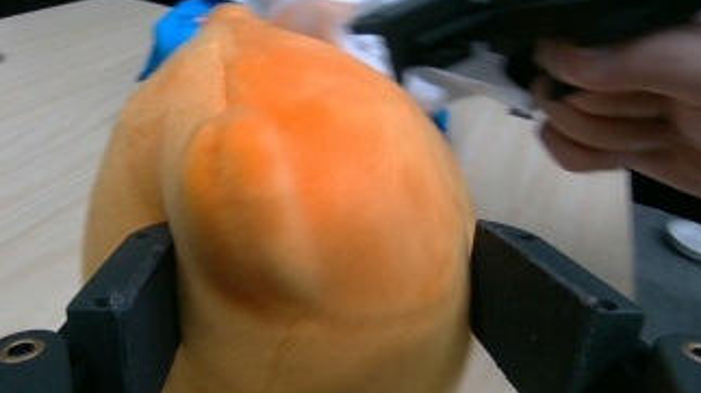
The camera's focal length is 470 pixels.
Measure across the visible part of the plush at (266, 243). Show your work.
True size ~ 8.9 cm
Edge pixels: (85, 243), (469, 243)
Apparent size = 469 - 85 = 384 px
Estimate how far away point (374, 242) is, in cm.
8.1
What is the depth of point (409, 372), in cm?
8.6
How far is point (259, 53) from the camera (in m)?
0.093
